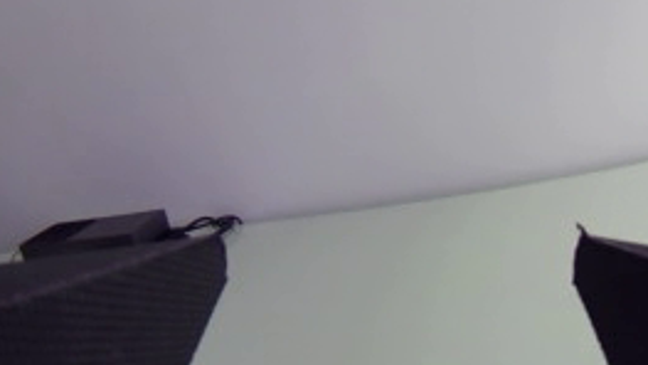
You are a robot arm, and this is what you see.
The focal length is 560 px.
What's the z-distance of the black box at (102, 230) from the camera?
Approx. 80.0 cm.
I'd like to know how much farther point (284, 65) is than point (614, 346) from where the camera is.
Approx. 70.2 cm.
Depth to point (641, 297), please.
Approx. 8.0 cm.
